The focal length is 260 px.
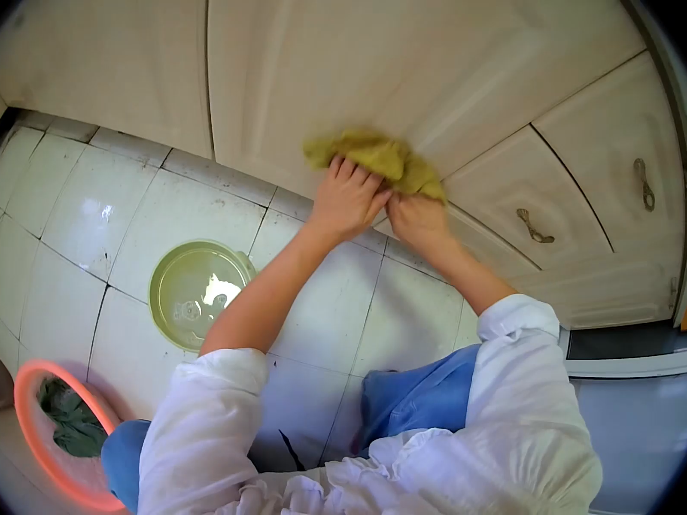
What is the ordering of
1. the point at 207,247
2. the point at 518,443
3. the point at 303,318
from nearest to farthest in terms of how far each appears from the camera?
the point at 518,443
the point at 207,247
the point at 303,318

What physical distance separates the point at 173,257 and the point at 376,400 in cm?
49.9

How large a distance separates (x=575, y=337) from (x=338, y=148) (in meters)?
1.333

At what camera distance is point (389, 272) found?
644 millimetres

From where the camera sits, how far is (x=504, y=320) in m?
0.281

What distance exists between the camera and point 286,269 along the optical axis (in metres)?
0.304

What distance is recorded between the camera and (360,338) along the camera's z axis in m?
0.594

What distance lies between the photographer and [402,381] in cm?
42.7

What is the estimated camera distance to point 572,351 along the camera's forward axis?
827 millimetres

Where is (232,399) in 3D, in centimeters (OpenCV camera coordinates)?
(-10.5, 13.6, 21.0)

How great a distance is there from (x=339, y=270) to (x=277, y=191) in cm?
23.3

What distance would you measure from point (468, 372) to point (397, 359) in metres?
0.368

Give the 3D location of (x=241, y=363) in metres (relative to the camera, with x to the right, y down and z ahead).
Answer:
(-0.104, 0.109, 0.242)

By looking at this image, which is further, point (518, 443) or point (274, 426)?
point (274, 426)

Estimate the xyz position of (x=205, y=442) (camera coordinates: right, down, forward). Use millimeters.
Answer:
(-116, 158, 161)

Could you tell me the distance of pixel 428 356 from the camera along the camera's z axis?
0.639 metres

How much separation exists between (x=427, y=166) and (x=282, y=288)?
0.239m

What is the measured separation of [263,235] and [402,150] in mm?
365

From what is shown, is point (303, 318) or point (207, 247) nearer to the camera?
point (207, 247)

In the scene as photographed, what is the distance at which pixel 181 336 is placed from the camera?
1.316ft

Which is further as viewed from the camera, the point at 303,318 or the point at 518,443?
the point at 303,318

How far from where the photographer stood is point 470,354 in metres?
0.290

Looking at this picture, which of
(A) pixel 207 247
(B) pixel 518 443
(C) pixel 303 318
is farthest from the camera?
(C) pixel 303 318
